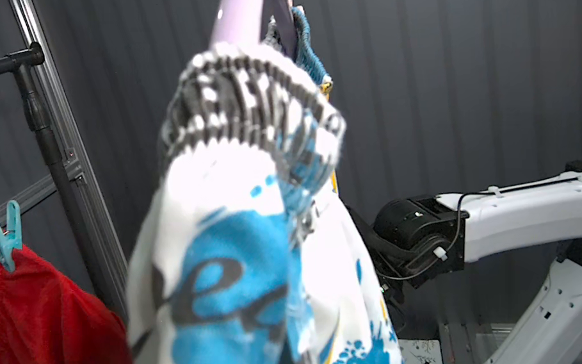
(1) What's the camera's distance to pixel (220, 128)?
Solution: 8.0 centimetres.
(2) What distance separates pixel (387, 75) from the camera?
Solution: 78.6 centimetres.
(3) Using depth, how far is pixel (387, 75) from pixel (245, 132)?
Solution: 74.1 centimetres.
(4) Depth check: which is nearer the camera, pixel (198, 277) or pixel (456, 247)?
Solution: Pixel (198, 277).
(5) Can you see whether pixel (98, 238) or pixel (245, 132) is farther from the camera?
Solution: Pixel (98, 238).
